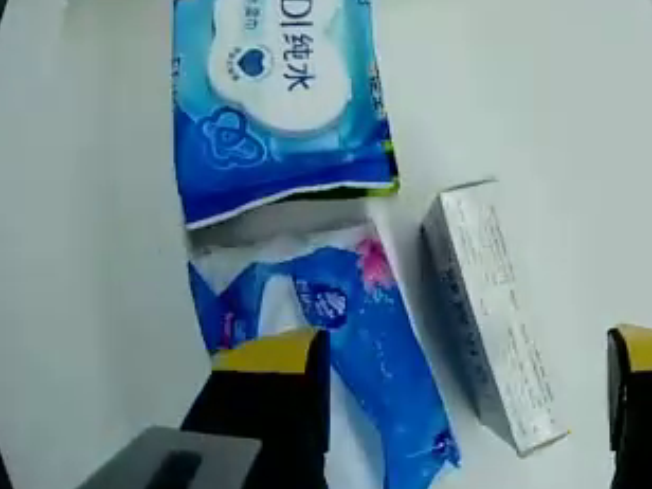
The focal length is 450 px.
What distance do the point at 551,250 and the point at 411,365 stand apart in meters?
0.111

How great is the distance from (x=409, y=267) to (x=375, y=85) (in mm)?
96

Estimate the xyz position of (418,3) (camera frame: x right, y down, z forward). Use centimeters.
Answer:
(5.5, -15.8, 25.8)

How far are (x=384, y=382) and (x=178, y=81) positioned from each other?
6.60 inches

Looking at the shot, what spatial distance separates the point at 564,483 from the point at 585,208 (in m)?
0.170

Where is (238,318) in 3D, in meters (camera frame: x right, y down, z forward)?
(-0.039, 0.032, 0.189)

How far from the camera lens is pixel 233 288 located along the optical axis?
19.5 centimetres

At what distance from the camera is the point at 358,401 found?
6.66 inches

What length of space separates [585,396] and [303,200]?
0.632 ft

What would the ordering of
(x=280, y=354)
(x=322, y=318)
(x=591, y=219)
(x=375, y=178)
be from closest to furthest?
1. (x=280, y=354)
2. (x=322, y=318)
3. (x=375, y=178)
4. (x=591, y=219)

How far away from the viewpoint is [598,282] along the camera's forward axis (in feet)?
0.735

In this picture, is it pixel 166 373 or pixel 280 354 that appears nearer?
pixel 280 354

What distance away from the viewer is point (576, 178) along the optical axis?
0.768 ft

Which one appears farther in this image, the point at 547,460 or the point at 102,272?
the point at 102,272

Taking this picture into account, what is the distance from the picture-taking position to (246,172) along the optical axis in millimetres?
199

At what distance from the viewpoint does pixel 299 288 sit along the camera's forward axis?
18.3 centimetres

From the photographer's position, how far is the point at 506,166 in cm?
23.8

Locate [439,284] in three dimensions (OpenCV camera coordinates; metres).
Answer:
(0.057, 0.022, 0.227)

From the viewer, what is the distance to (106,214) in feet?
0.818

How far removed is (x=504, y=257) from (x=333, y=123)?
0.099m

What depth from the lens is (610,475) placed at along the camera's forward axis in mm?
205

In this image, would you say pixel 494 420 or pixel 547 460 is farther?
pixel 547 460

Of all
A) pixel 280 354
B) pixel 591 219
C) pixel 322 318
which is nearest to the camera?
pixel 280 354
